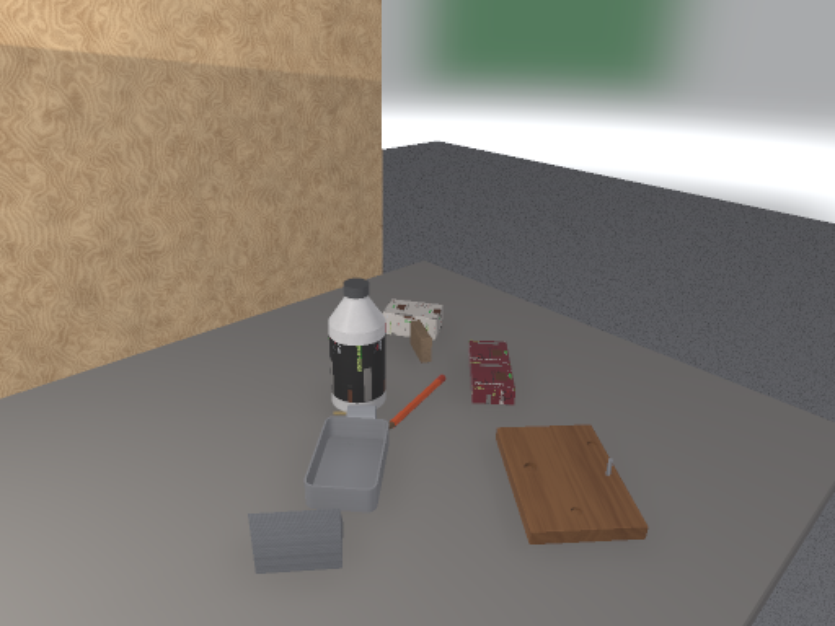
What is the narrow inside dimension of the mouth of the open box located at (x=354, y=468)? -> 2.6 inches.
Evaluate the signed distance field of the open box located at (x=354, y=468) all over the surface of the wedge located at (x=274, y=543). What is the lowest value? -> 0.6 inches.
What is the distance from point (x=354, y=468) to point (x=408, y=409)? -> 4.5 inches.
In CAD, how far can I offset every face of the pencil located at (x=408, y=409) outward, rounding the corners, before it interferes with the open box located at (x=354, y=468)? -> 0.3 inches.
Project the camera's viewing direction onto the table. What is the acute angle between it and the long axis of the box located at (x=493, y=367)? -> 2°.
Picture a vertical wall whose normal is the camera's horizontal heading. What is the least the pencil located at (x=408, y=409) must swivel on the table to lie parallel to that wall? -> 59°.
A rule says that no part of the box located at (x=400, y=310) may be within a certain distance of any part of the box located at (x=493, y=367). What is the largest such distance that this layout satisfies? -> 2.3 inches.
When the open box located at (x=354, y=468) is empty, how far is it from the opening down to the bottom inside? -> 1.0 inches.
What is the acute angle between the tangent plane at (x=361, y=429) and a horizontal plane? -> 88°.
